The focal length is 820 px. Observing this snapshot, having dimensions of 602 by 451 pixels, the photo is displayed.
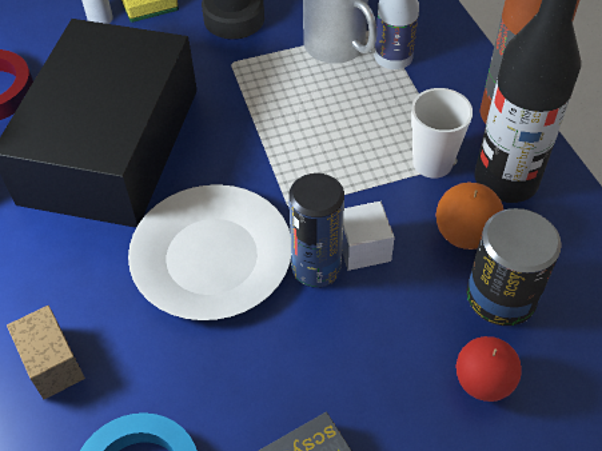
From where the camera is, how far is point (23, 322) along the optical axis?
2.614 ft

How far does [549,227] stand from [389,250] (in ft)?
0.561

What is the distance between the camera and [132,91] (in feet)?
3.002

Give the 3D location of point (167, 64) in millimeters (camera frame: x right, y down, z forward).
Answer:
(-153, -184, 939)

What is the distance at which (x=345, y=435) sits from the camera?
30.52 inches

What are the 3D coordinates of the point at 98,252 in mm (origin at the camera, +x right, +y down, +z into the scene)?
(-221, 30, 901)

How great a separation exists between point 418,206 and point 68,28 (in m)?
0.463

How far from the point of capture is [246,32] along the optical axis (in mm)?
1090

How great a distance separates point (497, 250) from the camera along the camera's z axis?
763 mm

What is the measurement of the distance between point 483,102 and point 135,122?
0.417m

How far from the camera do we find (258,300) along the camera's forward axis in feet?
2.761

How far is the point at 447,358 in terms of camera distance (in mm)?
820

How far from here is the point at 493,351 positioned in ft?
2.498

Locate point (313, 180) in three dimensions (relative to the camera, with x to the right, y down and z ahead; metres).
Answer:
(0.012, -0.043, 0.783)

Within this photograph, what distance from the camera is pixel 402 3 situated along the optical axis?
0.983m
